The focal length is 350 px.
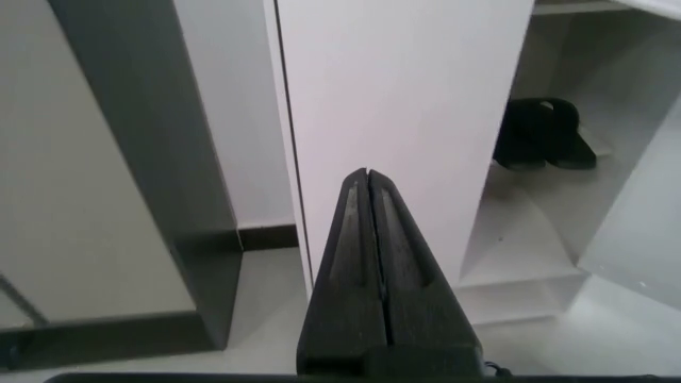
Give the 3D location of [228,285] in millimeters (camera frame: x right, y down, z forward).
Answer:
(-203, 165, 634)

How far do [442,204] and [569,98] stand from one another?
30.8 centimetres

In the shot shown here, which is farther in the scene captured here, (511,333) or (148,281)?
(511,333)

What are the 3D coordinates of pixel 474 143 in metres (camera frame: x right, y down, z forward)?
(0.145, -0.056, 0.372)

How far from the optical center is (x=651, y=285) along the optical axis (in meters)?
0.47

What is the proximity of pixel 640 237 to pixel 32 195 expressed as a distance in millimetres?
727

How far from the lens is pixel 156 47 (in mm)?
423

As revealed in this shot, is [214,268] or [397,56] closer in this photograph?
[397,56]

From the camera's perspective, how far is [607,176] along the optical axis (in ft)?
1.54

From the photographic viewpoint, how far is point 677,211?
1.360 feet

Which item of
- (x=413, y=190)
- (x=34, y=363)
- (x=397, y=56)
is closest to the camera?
(x=397, y=56)

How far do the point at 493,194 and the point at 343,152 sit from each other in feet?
1.38

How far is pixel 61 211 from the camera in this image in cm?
37.9

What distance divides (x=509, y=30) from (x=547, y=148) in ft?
0.67

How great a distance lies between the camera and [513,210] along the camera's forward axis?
63.5 centimetres

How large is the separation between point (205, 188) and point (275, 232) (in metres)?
0.21

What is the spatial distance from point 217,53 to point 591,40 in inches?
21.48

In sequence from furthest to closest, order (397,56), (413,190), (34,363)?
(34,363) > (413,190) > (397,56)

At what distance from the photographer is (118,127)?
0.33 metres

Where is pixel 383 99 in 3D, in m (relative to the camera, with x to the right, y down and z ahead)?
(0.043, -0.093, 0.335)

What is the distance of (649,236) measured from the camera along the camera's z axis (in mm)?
446

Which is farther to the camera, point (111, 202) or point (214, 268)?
point (214, 268)

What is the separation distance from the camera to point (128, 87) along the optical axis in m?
0.35
